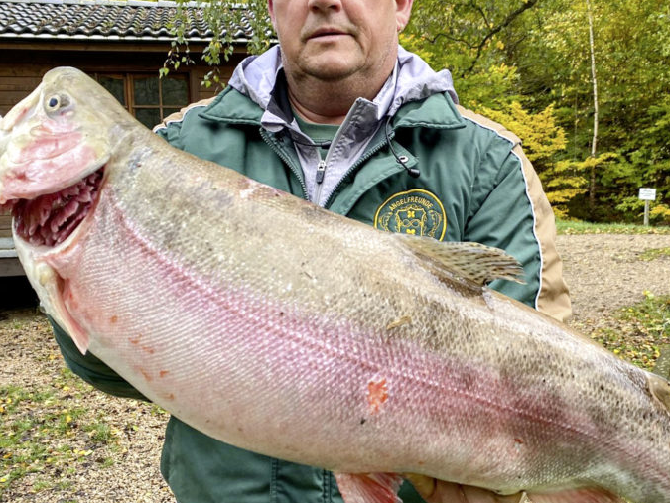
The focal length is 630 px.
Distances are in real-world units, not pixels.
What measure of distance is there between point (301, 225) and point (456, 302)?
454mm

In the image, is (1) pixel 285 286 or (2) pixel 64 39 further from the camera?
(2) pixel 64 39

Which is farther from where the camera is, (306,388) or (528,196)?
(528,196)

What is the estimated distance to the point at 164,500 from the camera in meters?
5.30

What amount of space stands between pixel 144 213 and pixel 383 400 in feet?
2.51

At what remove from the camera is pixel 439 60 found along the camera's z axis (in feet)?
33.9

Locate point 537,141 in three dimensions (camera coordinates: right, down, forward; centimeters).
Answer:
(766, -417, 2337)

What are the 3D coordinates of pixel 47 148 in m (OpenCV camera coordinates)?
(-0.74, -0.27, 1.73)

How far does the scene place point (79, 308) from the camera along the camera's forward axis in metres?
1.66

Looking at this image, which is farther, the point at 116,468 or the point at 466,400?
the point at 116,468

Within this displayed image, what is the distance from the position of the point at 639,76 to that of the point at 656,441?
24.8 metres

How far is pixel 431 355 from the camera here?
1.59 metres

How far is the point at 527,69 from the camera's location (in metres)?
26.6

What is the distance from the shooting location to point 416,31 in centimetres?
986

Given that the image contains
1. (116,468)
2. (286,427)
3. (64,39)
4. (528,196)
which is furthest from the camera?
(64,39)

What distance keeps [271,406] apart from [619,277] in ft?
37.1

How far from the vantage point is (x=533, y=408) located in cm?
163

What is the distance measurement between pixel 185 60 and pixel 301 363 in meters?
7.49

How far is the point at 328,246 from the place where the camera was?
1651mm

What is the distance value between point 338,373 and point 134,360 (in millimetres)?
499

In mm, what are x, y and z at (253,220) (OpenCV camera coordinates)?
(-205, -78, 1664)

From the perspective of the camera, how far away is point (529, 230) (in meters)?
1.99

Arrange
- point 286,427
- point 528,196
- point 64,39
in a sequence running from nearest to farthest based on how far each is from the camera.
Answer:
point 286,427, point 528,196, point 64,39
